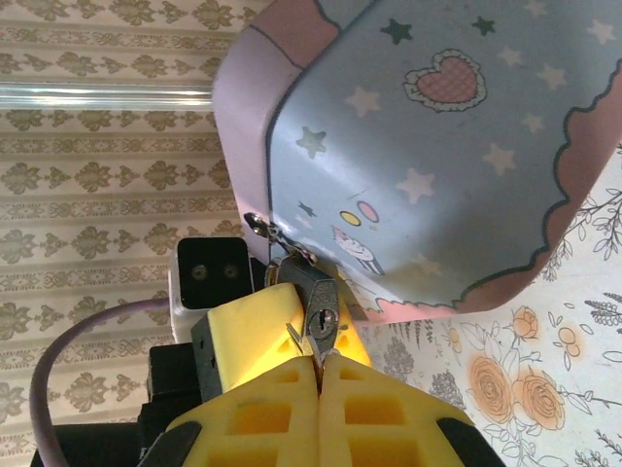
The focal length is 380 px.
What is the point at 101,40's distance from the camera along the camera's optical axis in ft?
2.281

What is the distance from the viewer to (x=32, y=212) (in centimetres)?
74.7

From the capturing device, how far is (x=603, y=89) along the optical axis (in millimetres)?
84

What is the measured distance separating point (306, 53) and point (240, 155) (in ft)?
0.109

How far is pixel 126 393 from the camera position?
703mm

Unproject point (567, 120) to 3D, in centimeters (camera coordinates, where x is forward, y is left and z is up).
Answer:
(7.9, -5.4, 2.4)

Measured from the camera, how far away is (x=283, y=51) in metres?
0.074

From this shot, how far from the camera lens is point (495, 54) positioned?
8.1 cm

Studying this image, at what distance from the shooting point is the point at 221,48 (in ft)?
2.453

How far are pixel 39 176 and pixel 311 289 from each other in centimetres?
86.0

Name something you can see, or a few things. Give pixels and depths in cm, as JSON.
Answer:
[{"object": "small dark padlock", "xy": [318, 297], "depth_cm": 12.7}, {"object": "keyhole", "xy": [323, 319], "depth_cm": 12.9}, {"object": "thin metal key", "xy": [314, 348], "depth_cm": 12.7}]

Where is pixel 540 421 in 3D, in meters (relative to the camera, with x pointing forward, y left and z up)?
(0.195, -0.118, -0.098)

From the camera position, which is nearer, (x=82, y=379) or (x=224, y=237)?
(x=224, y=237)

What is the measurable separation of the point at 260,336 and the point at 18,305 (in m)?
0.793

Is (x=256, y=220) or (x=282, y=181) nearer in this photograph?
(x=282, y=181)

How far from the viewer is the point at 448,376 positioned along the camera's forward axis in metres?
0.279

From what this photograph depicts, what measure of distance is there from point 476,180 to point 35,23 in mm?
841

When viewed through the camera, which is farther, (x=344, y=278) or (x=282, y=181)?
(x=344, y=278)
